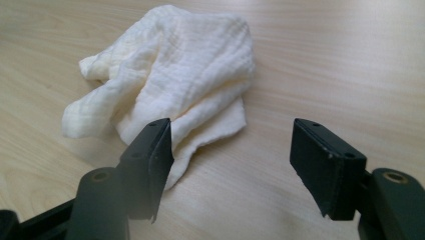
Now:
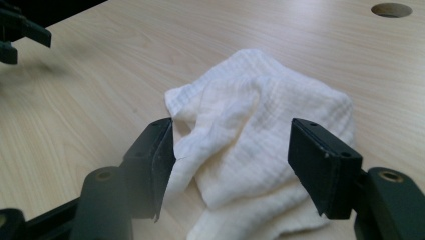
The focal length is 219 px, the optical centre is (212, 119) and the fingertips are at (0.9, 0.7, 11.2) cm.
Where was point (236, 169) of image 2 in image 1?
[148, 102]
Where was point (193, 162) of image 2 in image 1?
[102, 102]
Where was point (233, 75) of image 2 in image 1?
[143, 29]
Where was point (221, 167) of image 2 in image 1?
[134, 106]
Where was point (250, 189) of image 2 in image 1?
[162, 114]
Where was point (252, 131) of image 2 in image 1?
[160, 66]
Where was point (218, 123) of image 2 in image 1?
[124, 65]
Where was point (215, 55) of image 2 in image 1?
[131, 21]
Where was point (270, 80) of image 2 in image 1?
[173, 19]
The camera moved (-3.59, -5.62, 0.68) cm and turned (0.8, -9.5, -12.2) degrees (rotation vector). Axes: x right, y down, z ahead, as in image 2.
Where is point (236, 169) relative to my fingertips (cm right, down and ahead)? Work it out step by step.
Same point in image 1: (148, 102)
Lens distortion: small
Corrected for the turn = (148, 102) rotated by (-0.8, 9.5, 12.2) degrees = (190, 97)
Shift in y = 97 - 169 = -72 px
Pixels from centre = 97 - 119 = -22 px
Depth = (focal length × move down - pixels from centre × move ahead) / shift = (219 × (-5.62) - (-22) × 0.68) / (-72) = (-1230.78 - (-14.96)) / (-72) = -1215.82 / (-72) = 16.9 cm
Right of the camera = (x - centre x) × depth / focal length = (236 - 212) × 16.9 / 219 = 1.9 cm
Down from the camera = (y - centre y) × depth / focal length = (169 - 119) × 16.9 / 219 = 3.9 cm
Offset = (right, down, depth) - fingertips = (1.9, 3.9, 16.9) - (0.9, 0.7, 11.2) = (1.0, 3.2, 5.7) cm
Between the fingers? no
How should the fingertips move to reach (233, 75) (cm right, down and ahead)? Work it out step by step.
Same point in image 1: (143, 29)
Lens distortion: small
Corrected for the turn = (143, 29) rotated by (-0.8, 9.5, 12.2) degrees = (201, 27)
Shift in y = 27 - 75 = -48 px
Pixels from centre = 27 - 119 = -92 px
Depth = (focal length × move down - pixels from centre × move ahead) / shift = (219 × (-5.62) - (-92) × 0.68) / (-48) = (-1230.78 - (-62.56)) / (-48) = -1168.22 / (-48) = 24.3 cm
Right of the camera = (x - centre x) × depth / focal length = (233 - 212) × 24.3 / 219 = 2.3 cm
Down from the camera = (y - centre y) × depth / focal length = (75 - 119) × 24.3 / 219 = -4.9 cm
Offset = (right, down, depth) - fingertips = (2.3, -4.9, 24.3) - (0.9, 0.7, 11.2) = (1.4, -5.6, 13.1) cm
Between the fingers? no
